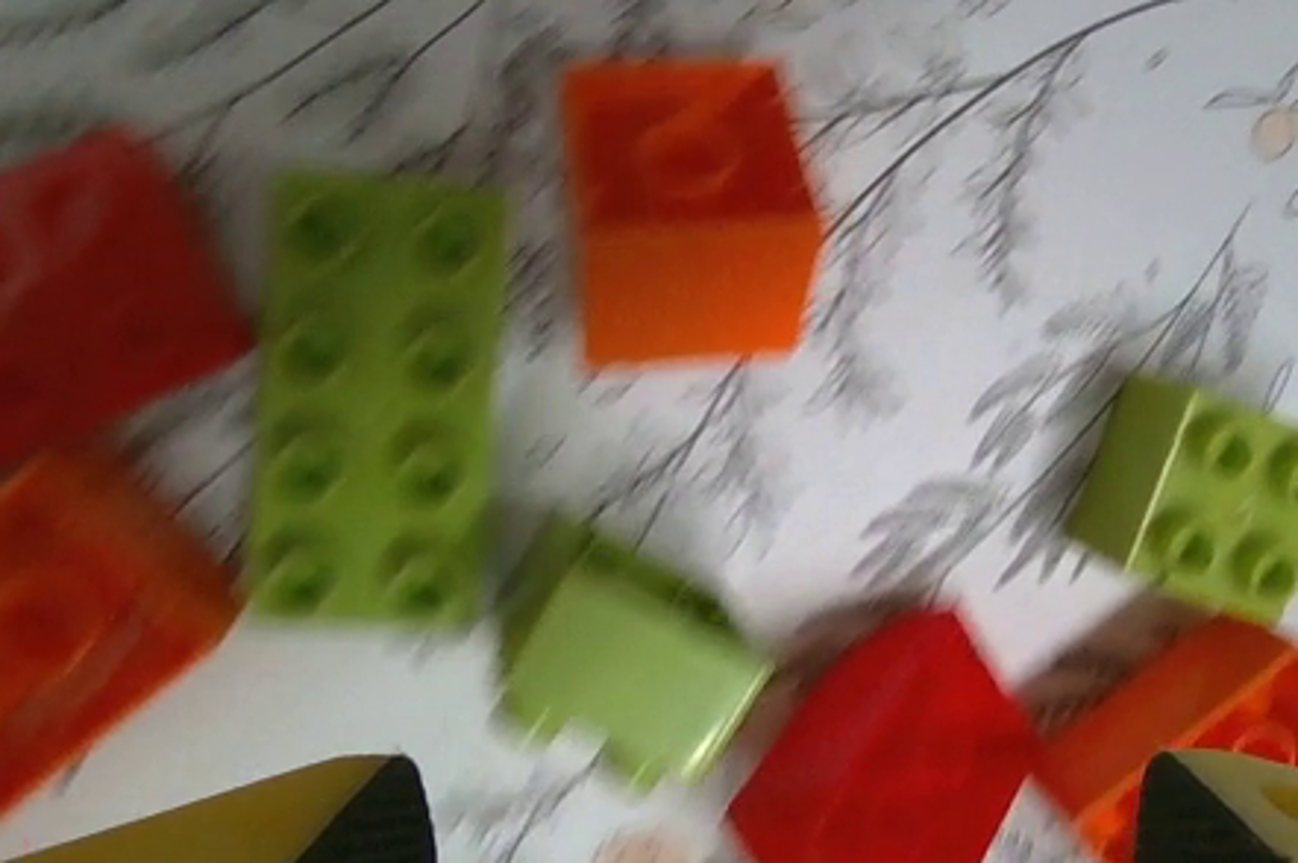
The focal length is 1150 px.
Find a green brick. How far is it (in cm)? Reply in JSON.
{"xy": [383, 315], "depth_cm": 15.4}
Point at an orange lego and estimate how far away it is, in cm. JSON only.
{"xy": [697, 209], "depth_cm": 14.5}
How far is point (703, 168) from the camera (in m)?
0.149
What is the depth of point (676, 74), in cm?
15.6
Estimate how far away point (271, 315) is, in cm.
15.0
